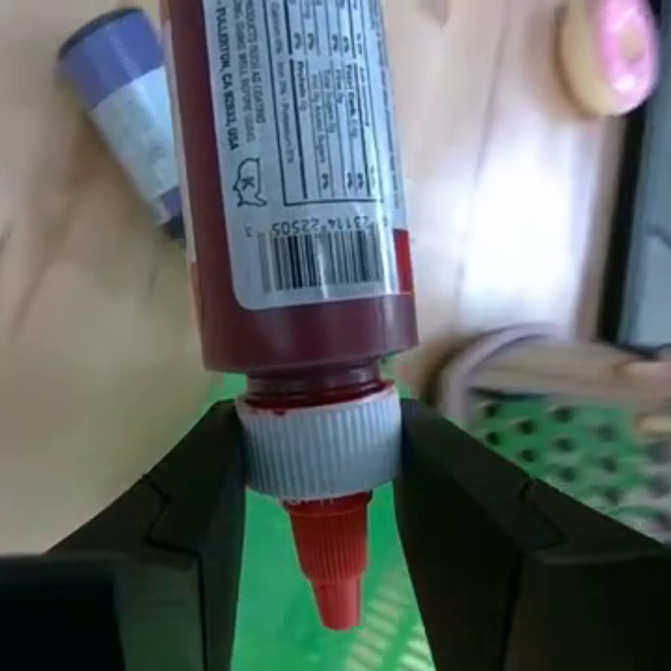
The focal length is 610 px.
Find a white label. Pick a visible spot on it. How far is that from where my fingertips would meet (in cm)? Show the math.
Where the fingertips would meet: pixel (333, 434), depth ≈ 10.9 cm
White label: pixel (299, 53), depth ≈ 8.5 cm
Forward = object depth - fingertip depth = 8.5 - 10.9 = -2.4 cm
Right of the fingertips ≈ -0.7 cm
Down from the fingertips ≈ -5.8 cm
Total distance = sqrt(forward^2 + right^2 + down^2) = sqrt((-2.4)^2 + (-0.7)^2 + (-5.8)^2) = 6.3 cm
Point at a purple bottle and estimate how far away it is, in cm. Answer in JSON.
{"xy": [112, 54], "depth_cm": 20.0}
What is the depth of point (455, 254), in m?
0.34
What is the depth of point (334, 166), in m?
0.09
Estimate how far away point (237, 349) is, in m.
0.09
